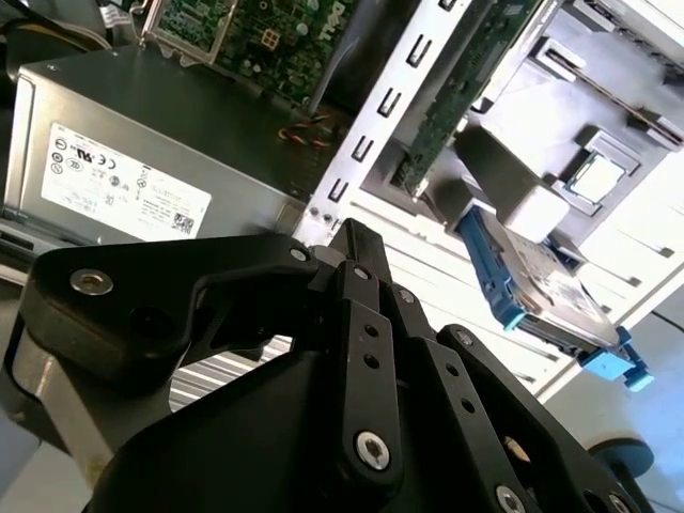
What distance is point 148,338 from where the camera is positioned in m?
0.066

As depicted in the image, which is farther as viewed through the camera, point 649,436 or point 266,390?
point 649,436

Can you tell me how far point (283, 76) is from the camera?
1.033 ft

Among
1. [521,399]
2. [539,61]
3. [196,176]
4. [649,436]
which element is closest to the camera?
[521,399]

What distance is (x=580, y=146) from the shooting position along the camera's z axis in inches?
13.67

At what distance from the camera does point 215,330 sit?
9.3cm

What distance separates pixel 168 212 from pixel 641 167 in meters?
0.366

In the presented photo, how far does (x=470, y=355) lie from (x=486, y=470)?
4.3cm

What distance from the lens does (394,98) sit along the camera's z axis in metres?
0.172

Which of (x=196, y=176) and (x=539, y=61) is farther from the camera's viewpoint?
(x=539, y=61)

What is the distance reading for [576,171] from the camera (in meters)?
0.350

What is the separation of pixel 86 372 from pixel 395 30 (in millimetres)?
166

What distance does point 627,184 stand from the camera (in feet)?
1.187

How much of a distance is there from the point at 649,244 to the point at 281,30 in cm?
38.5

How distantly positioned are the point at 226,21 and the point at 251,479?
30.3cm

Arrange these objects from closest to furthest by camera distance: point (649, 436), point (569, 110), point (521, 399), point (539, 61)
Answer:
point (521, 399) < point (539, 61) < point (569, 110) < point (649, 436)

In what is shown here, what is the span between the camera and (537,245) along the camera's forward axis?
0.360m

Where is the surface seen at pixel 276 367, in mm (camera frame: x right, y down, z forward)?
(-12, 21, 80)

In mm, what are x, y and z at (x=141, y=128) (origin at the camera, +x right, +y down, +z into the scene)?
(-93, -59, 195)

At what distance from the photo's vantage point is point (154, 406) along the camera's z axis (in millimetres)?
67

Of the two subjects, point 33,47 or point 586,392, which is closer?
point 33,47

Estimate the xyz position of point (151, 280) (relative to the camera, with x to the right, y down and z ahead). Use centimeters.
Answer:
(-3.5, 0.5, 7.7)

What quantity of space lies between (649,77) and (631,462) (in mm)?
2290
